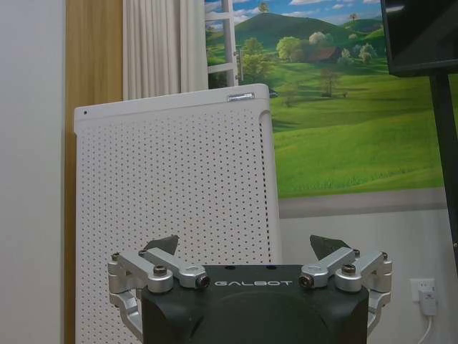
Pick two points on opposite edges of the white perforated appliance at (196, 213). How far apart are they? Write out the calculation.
Actual size ≈ 54.2 cm
Edge pixels: (77, 221), (277, 208)
Size in pixels = √((277 - 77)² + (221 - 208)²) = 200 px
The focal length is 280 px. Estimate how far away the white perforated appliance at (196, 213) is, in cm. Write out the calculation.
Depth = focal length · actual size / size in pixels = 280 · 54.2 / 200 = 75.9 cm
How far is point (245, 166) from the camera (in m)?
0.692
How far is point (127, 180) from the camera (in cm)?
74.9
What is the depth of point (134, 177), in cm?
74.6
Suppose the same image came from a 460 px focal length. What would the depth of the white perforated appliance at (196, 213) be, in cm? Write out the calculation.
Depth = focal length · actual size / size in pixels = 460 · 54.2 / 200 = 124.7 cm
